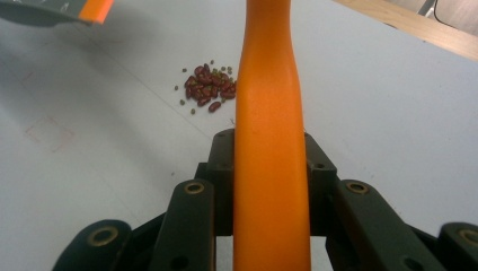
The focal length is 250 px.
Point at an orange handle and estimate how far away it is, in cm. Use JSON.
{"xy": [271, 194], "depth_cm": 7.3}
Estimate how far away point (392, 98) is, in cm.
26.6
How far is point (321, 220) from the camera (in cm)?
7.8
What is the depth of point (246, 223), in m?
0.07
